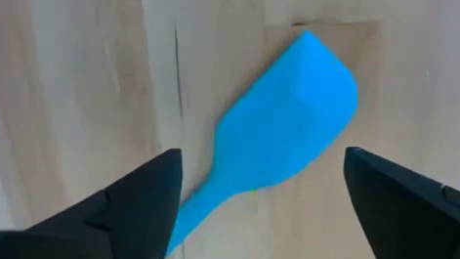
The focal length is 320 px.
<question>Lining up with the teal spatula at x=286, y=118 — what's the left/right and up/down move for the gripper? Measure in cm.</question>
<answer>0.7 centimeters right and 0.9 centimeters up</answer>
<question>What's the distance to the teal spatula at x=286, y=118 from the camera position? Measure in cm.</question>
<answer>12.3 centimeters</answer>
